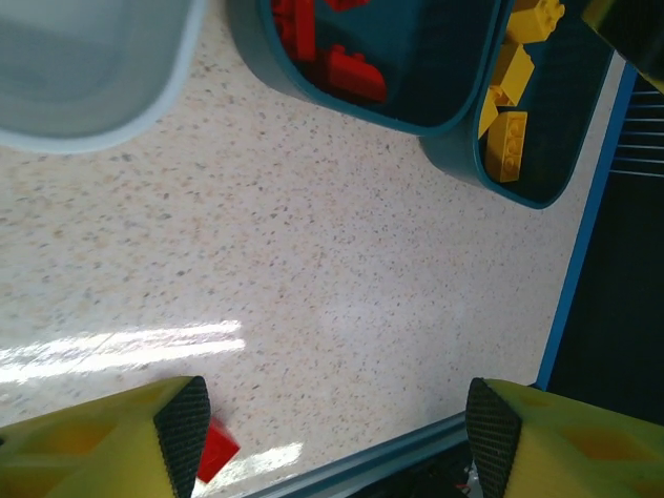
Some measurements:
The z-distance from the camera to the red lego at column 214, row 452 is 27.1 centimeters.
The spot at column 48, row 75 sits 18.7 centimeters from the camera.
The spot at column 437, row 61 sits 29.1 centimeters from the camera.
